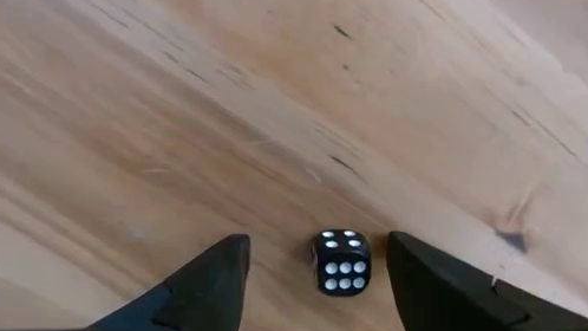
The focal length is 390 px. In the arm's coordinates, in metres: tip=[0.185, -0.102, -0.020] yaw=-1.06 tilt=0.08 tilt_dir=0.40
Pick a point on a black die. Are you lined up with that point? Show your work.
Black die: pixel (340, 261)
Going straight down, the gripper lands at: (322, 244)
Offset right in the image ≈ 0.005 m
Offset up in the image ≈ -0.002 m
Image right, in the arm's axes = (cos(yaw), sin(yaw)) = (cos(-1.06), sin(-1.06)) = (0.489, -0.872)
Image up, in the arm's axes = (-sin(yaw), cos(yaw)) = (0.872, 0.489)
Move = offset right * image right + offset up * image up = 0.005 * (0.489, -0.872) + (-0.002) * (0.872, 0.489) = (0.001, -0.005) m
Goal = tip + move = (0.185, -0.102) + (0.001, -0.005) = (0.186, -0.107) m
Distance to move = sqrt(0.001^2 + (-0.005)^2) = 0.005 m
Lined up (within 0.02 m)? 0.005 < 0.02, so yes
